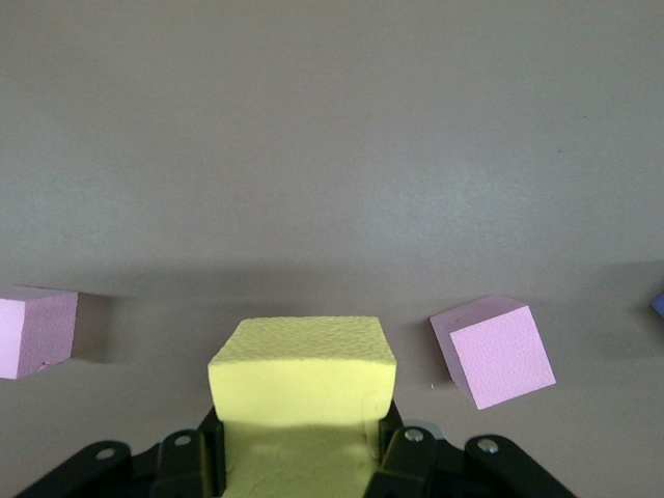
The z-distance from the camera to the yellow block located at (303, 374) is 4.8 inches.
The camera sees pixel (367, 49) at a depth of 13.6 inches.
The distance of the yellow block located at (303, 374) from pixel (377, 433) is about 1.2 inches.
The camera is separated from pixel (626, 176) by 13.5 inches.
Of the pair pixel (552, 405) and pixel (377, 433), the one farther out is pixel (552, 405).
